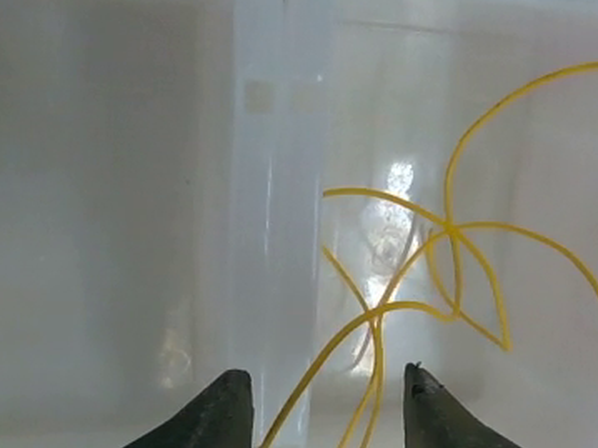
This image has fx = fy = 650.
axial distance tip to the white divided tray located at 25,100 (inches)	3.6
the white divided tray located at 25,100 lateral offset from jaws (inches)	3.6 left
